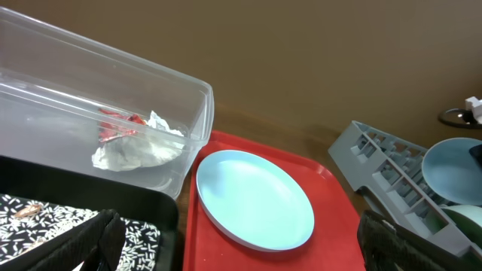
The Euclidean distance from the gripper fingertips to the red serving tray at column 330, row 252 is thirty-one centimetres.
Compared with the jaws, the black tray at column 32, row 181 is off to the left.
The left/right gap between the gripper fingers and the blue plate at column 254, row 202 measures two centimetres to the right.
